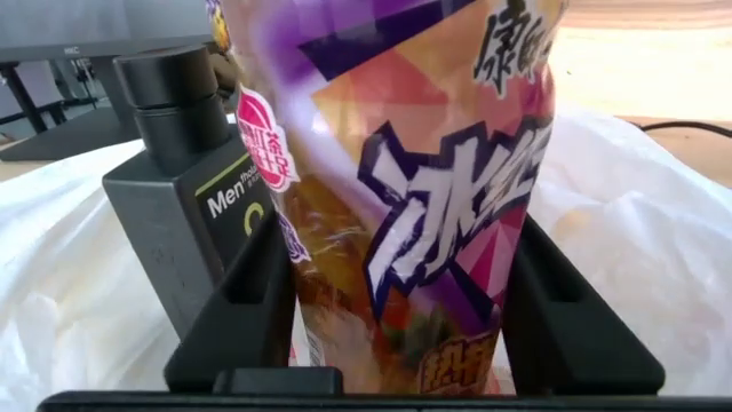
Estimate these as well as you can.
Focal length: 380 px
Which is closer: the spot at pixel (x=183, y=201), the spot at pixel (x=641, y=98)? The spot at pixel (x=183, y=201) is nearer.
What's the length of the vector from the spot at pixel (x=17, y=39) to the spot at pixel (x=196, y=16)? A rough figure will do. I get 9 inches.
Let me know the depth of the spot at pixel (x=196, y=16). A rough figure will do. I'd say 15 inches.
